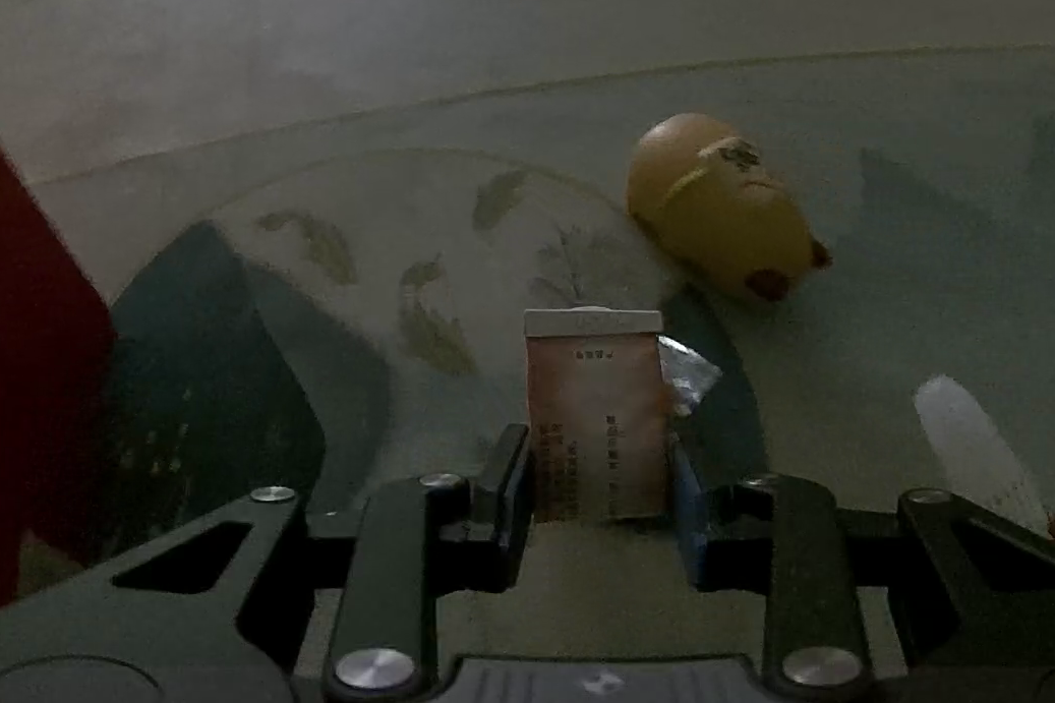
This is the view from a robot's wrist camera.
What's the yellowish pig-shaped toy's width, in centimeters?
4.7 cm
Sanity check: how long is the yellowish pig-shaped toy really, in centimeters?
7.6 cm
which one is more distant the yellowish pig-shaped toy or the small pink sachet
the yellowish pig-shaped toy
